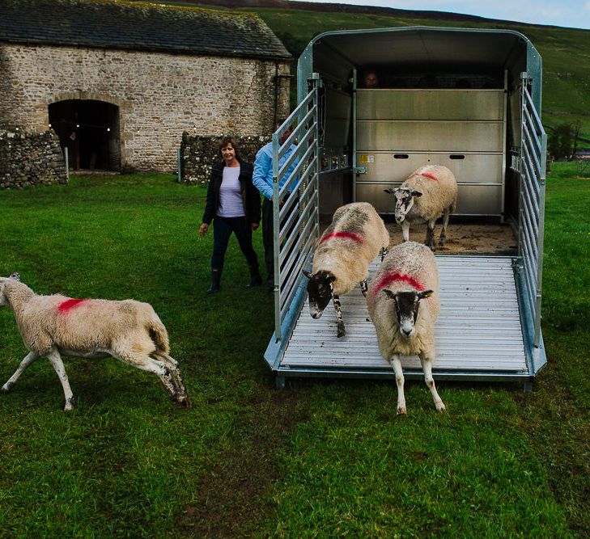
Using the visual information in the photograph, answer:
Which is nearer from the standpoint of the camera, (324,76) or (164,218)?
(324,76)

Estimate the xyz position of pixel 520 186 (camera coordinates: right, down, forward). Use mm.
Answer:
(2592, -957, 8250)

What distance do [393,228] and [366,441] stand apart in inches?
239

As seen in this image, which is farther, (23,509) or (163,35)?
(163,35)

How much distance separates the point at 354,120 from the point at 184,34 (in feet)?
70.3

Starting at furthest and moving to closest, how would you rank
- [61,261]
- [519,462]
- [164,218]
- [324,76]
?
1. [164,218]
2. [61,261]
3. [324,76]
4. [519,462]

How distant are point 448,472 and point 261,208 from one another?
5.69 meters

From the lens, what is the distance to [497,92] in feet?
35.3

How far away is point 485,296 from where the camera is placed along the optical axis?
776 cm

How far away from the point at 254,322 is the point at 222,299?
43.3 inches

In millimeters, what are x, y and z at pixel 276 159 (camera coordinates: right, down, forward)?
(-169, -1001, 6535)

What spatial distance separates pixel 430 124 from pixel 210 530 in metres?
8.10

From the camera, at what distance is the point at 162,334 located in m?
6.05

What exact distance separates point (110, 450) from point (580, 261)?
8562 mm

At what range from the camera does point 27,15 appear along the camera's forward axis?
28.0m

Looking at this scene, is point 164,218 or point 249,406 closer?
point 249,406

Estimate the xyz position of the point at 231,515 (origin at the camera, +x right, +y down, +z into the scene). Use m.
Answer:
(-0.40, 1.55, 4.50)

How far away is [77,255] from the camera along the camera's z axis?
11938 mm

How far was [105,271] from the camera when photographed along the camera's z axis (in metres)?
11.0

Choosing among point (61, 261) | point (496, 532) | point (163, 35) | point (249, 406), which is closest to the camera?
point (496, 532)

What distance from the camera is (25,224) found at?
1476 cm

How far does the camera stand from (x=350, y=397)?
6324 mm

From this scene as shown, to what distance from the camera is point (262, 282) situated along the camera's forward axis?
10.5 m
